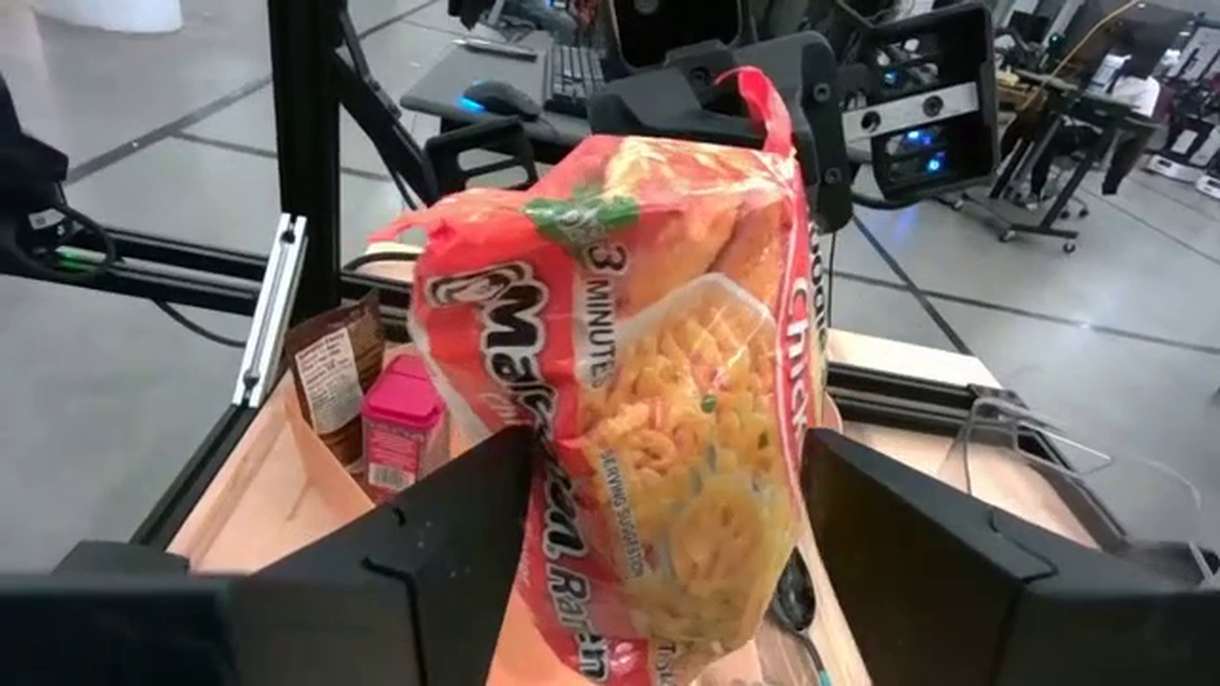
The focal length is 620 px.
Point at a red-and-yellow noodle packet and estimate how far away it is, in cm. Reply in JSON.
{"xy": [616, 330], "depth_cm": 9.9}
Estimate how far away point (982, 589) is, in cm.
6.2
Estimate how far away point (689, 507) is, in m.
0.105
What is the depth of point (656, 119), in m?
0.172
